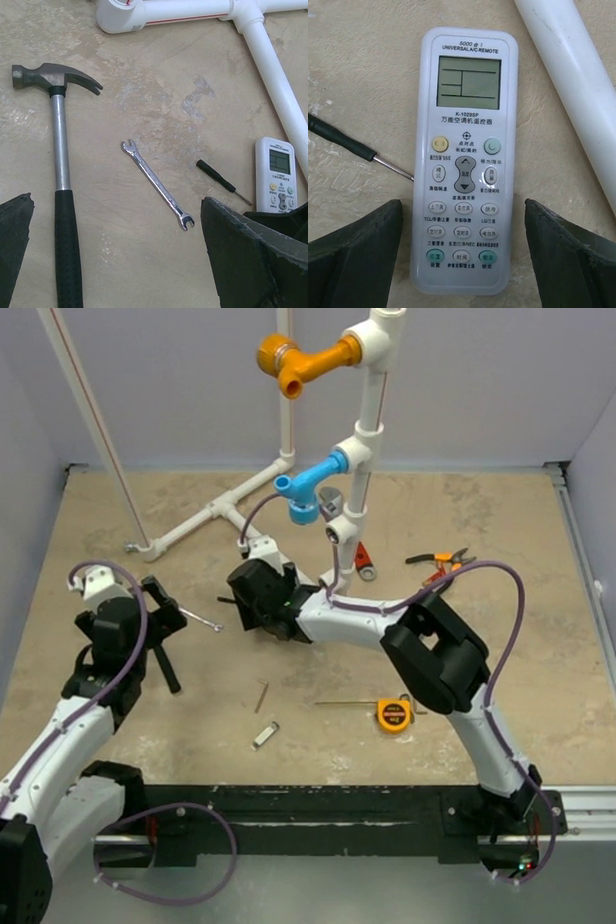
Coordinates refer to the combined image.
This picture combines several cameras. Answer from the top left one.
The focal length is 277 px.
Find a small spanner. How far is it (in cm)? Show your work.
Location: (157, 184)
Edges: (125, 141), (188, 224)
Size in the image = sqrt((188 - 125)^2 + (224 - 141)^2) = 104 px
Physical size ≈ 10.3 cm
Distance from the camera = focal length * physical size / size in the image = 277 * 10.3 / 104 = 27.4 cm
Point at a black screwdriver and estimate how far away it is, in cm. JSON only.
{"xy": [221, 181], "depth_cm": 29.6}
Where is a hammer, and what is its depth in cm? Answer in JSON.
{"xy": [60, 160], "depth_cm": 23.6}
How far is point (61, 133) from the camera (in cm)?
24.1
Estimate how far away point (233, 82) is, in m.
0.34
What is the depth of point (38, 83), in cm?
24.6
